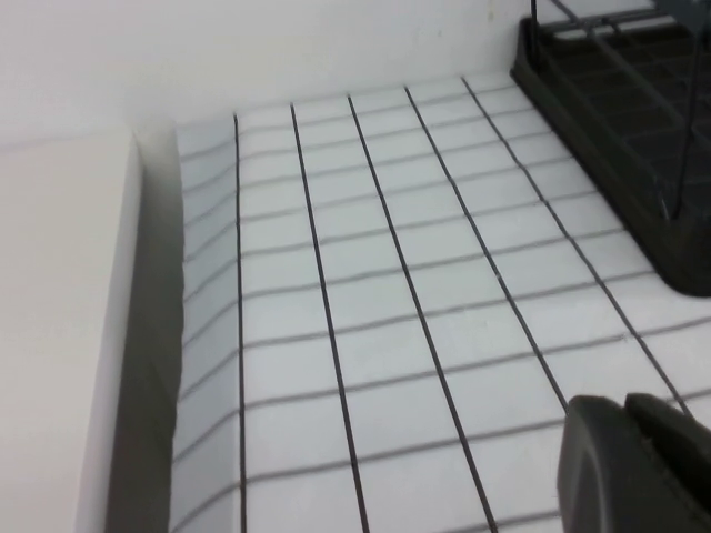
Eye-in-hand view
Is the point at x=90, y=23 nearer the camera than the point at x=382, y=443, or is it the reverse? Answer in a sentence. Answer: Comparing the point at x=90, y=23 and the point at x=382, y=443, the smaller distance from the camera belongs to the point at x=382, y=443.
Give me the depth of the point at x=388, y=238. Report lengths in centimeters. Answer in a sentence. Answer: The point at x=388, y=238 sits 39.9 cm from the camera.
Work out how far the point at x=57, y=32 is from the camera's viewpoint. Report lengths in centimeters. Answer in a sentence. Answer: Along the camera's viewing axis, the point at x=57, y=32 is 48.6 cm out.
From the camera's point of view, how much farther is the point at x=646, y=274 than the point at x=596, y=459, in centimeters? Answer in a sentence. Answer: The distance from the camera to the point at x=646, y=274 exceeds that to the point at x=596, y=459 by 25.8 cm.
